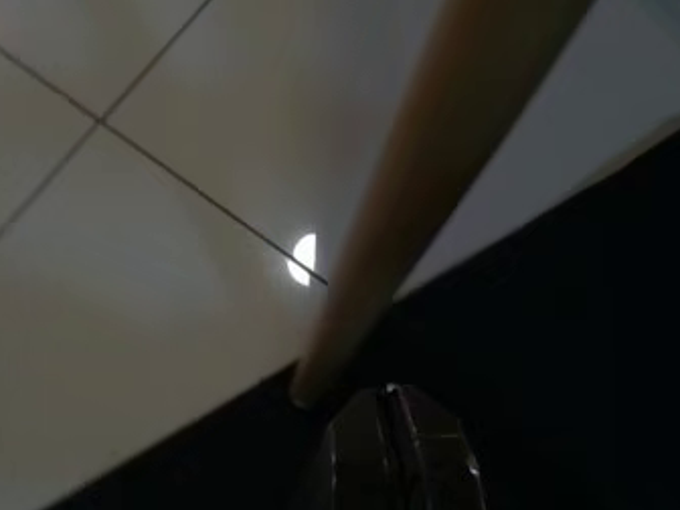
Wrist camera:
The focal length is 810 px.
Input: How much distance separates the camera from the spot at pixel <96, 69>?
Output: 78.0 cm
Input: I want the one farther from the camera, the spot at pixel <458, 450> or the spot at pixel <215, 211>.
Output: The spot at pixel <215, 211>
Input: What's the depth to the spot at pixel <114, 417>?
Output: 66.3 cm
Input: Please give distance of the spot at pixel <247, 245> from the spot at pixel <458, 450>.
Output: 64.7 cm
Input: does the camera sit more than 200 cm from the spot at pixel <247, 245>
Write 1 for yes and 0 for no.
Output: 0
